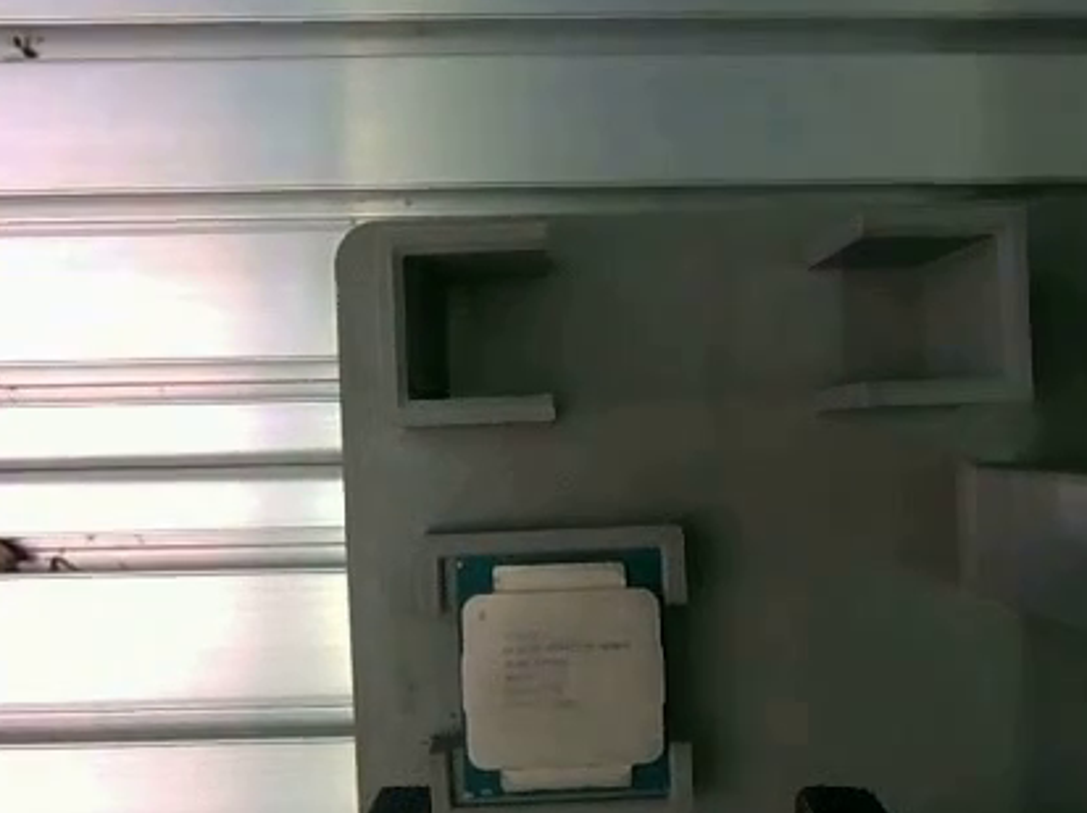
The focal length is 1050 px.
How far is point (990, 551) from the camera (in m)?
0.230
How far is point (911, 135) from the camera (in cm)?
24.6
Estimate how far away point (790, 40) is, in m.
0.246
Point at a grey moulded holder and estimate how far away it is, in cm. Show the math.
Pixel: (933, 277)
Opposite edges: (915, 209), (926, 406)
Span in the image = √((926 − 915)² + (406 − 209)²) = 197 px
Physical span ≈ 3.9 cm
Distance = focal length × physical span / span in the image = 1050 × 3.9 / 197 = 20.8 cm
